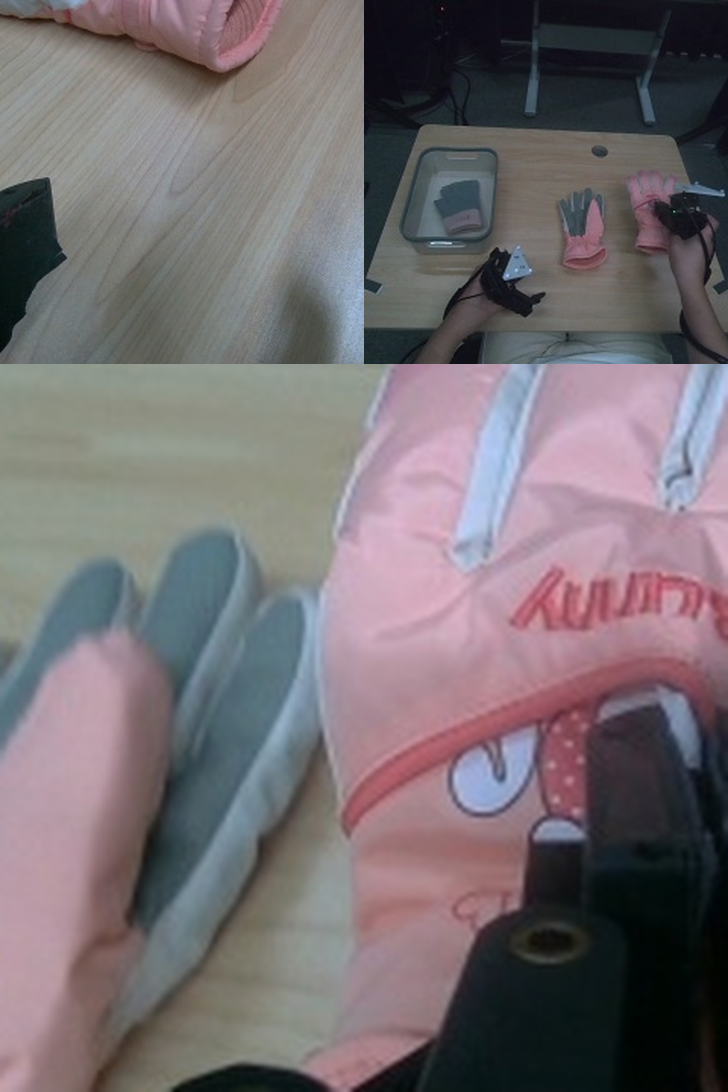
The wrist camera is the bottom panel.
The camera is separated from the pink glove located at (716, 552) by 5 in.
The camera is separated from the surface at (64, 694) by 9 in.
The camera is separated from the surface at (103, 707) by 8 in.
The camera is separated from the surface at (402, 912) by 5 in.
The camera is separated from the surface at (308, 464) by 13 in.
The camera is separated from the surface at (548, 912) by 3 in.
